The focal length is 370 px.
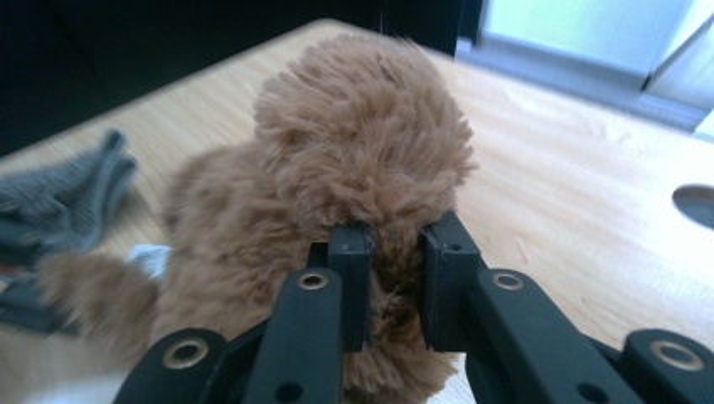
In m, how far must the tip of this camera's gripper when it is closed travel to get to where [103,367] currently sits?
0.23

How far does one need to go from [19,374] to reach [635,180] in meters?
0.46

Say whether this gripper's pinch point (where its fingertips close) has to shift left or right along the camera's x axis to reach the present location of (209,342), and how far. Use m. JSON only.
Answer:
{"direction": "left", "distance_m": 0.032}

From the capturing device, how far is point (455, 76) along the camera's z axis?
435 millimetres

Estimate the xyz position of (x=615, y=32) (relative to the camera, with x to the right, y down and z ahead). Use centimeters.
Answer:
(107.3, -69.9, 150.3)

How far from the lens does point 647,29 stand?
1.44m

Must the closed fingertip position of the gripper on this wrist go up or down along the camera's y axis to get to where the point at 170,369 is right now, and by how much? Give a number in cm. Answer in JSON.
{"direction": "down", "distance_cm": 1.8}

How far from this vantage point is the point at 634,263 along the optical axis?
24.4cm

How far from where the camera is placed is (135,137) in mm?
413

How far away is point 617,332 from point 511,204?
0.364ft

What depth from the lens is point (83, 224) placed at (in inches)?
11.54

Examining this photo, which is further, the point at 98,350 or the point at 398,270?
the point at 98,350

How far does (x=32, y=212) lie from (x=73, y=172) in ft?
0.15

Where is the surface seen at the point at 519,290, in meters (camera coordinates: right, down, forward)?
(0.031, 0.017, 0.069)

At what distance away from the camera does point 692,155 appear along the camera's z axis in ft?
1.01

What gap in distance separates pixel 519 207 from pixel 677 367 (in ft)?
0.82

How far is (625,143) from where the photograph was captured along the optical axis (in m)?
0.33

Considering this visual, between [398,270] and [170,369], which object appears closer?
[170,369]

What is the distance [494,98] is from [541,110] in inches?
1.95

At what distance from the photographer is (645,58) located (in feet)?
4.92

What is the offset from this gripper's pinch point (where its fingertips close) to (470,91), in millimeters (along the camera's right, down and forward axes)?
(119, -129, 296)

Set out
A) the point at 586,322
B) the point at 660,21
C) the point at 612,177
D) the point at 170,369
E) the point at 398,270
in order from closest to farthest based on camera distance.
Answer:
the point at 170,369 < the point at 398,270 < the point at 586,322 < the point at 612,177 < the point at 660,21

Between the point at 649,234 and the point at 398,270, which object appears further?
the point at 649,234

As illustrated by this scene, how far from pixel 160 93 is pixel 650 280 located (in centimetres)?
54.8

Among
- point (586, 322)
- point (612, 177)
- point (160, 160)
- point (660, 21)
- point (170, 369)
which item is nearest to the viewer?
point (170, 369)

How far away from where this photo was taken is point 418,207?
8.7 centimetres

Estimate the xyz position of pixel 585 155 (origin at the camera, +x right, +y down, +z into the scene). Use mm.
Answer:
(201, -40, 320)
